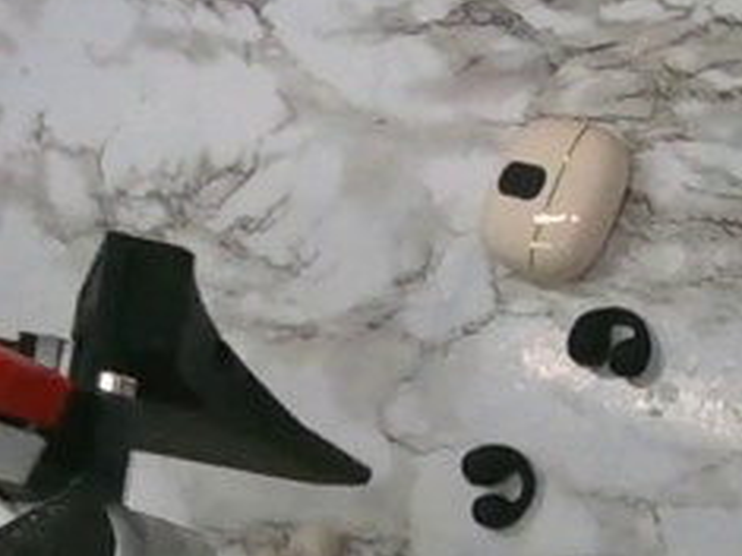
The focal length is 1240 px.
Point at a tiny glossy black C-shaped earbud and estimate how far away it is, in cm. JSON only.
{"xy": [607, 339], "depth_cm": 39.8}
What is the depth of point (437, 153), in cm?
45.9
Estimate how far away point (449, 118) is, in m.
0.461
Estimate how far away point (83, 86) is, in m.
0.574
